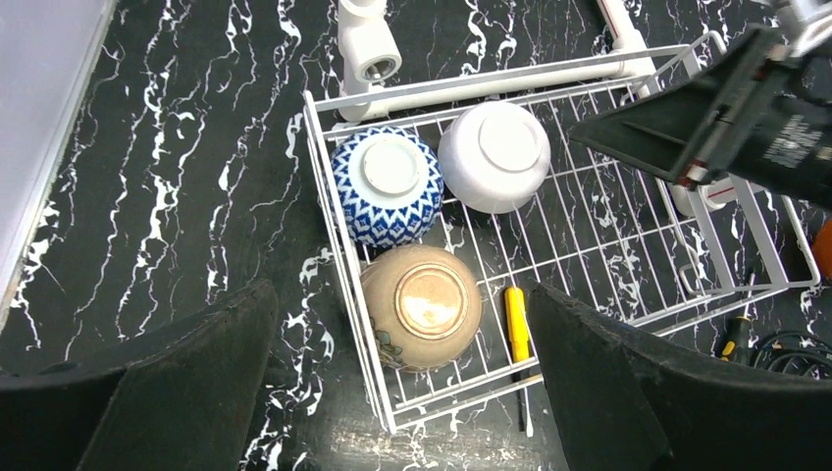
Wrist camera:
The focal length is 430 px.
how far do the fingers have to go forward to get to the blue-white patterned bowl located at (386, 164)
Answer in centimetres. 19.0
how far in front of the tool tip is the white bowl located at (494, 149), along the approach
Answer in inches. 8.6
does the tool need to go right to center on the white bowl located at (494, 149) yes
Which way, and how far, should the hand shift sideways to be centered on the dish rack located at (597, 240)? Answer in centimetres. right 22.0
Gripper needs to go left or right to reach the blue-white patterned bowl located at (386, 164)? left
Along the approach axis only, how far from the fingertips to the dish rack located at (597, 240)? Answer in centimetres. 22.9
